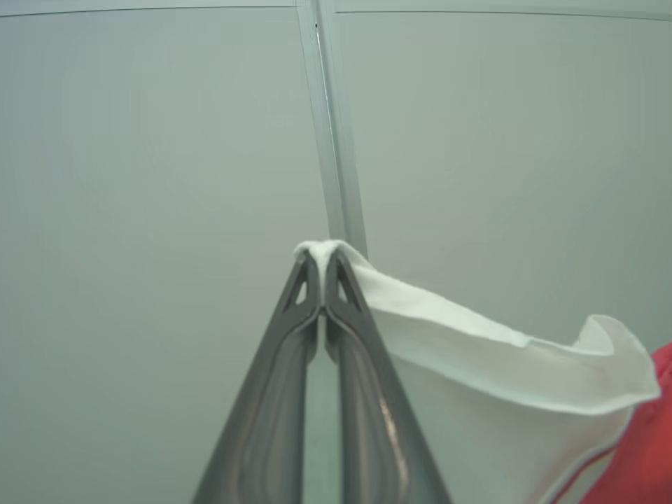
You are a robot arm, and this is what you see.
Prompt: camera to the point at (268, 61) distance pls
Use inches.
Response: 23.7 inches, roughly.

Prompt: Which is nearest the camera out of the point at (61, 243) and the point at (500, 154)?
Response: The point at (61, 243).

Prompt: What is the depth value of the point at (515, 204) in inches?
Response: Approximately 30.5 inches.

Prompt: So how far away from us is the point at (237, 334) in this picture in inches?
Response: Approximately 23.9 inches.

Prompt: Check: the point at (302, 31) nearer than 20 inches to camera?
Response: no

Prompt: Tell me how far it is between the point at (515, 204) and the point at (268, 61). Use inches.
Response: Around 23.6 inches, point to point.

